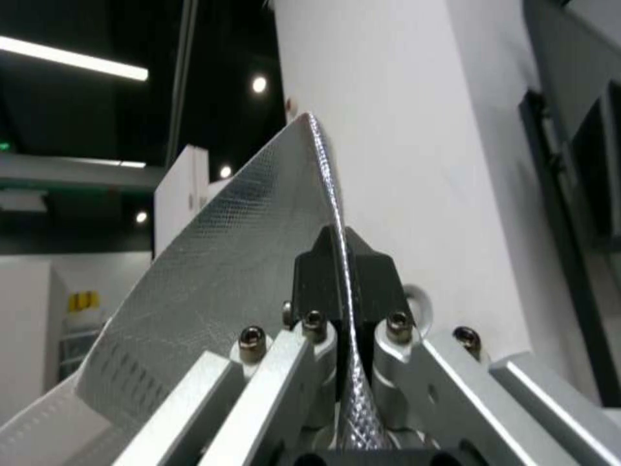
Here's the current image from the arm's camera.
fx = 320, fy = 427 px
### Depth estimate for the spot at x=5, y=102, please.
~2.915 m

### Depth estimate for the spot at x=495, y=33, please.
~1.160 m

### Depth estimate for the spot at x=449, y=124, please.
~1.044 m

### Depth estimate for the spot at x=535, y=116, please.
~0.913 m

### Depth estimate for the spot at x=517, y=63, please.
~1.180 m

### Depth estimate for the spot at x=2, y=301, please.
~2.436 m

